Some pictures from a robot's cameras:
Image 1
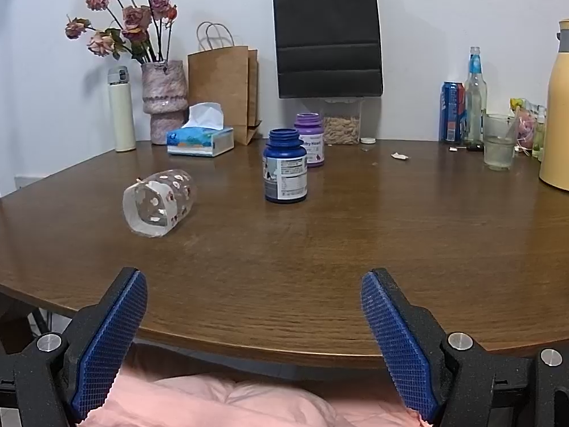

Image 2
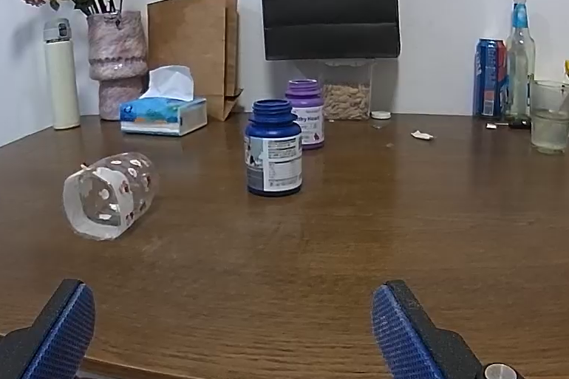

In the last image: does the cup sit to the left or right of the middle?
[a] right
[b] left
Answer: a
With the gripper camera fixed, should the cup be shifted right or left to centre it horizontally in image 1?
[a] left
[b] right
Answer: a
